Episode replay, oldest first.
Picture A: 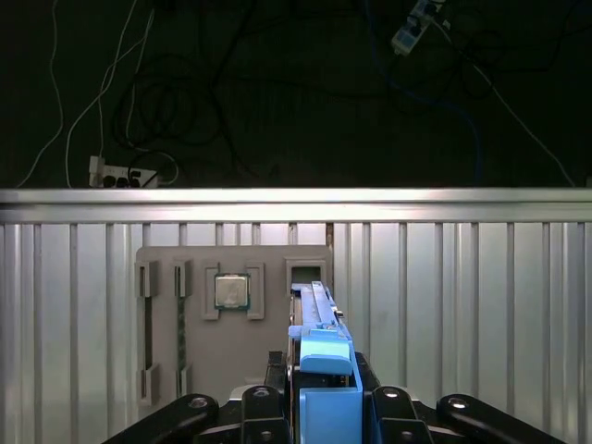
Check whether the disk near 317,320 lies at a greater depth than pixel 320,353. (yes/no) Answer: yes
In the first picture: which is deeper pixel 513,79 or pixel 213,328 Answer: pixel 513,79
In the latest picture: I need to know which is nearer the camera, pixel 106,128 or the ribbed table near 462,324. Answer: the ribbed table near 462,324
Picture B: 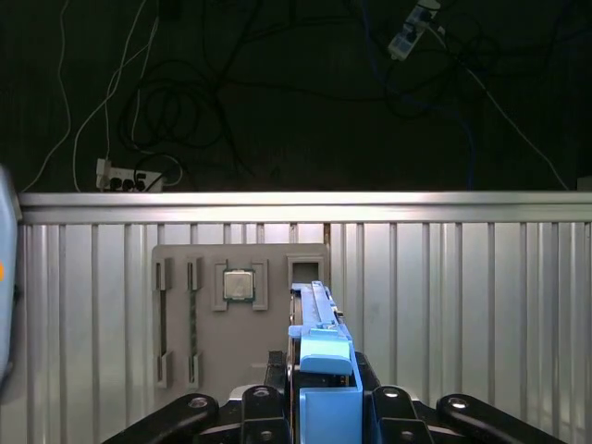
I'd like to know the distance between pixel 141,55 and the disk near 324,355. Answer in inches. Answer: about 55.1 in
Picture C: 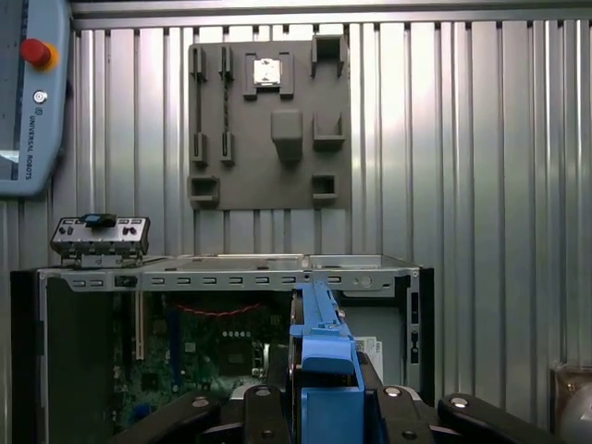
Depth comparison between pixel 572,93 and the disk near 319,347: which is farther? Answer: pixel 572,93
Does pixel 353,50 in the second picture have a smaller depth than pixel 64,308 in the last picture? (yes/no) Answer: no
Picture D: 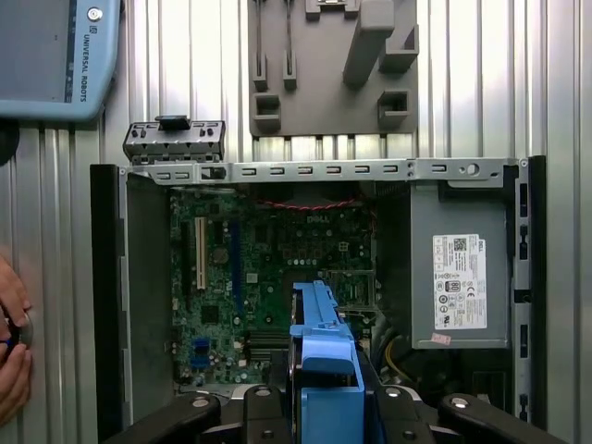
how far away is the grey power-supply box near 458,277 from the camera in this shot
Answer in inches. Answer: about 11.7 in
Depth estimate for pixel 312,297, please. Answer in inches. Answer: about 8.6 in
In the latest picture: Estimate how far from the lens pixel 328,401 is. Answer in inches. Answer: about 4.6 in
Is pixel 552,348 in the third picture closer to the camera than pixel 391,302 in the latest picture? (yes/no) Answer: no
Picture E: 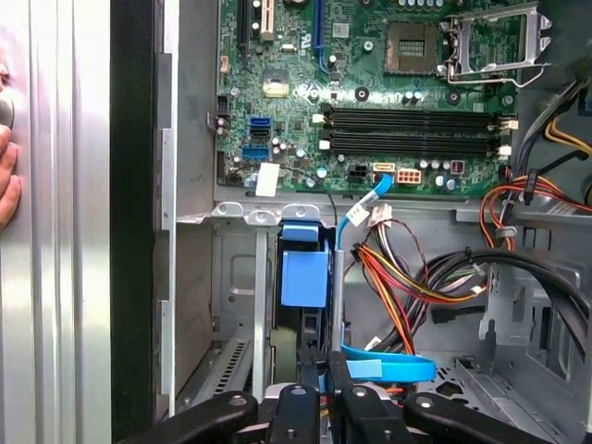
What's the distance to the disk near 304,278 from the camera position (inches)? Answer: about 6.8 in
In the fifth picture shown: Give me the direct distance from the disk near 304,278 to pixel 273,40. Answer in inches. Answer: about 8.7 in
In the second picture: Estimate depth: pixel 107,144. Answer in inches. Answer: about 49.4 in
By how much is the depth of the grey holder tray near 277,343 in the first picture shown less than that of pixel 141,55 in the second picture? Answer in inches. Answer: 34.1 in
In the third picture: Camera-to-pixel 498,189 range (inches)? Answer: about 18.5 in
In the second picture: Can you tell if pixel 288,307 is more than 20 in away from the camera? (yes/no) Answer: no
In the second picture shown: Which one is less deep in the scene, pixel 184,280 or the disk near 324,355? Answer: the disk near 324,355
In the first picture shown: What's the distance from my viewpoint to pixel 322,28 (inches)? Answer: about 47.6 in
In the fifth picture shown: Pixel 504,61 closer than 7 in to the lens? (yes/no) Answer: no
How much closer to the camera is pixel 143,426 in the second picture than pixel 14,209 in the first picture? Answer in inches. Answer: 11.8 in
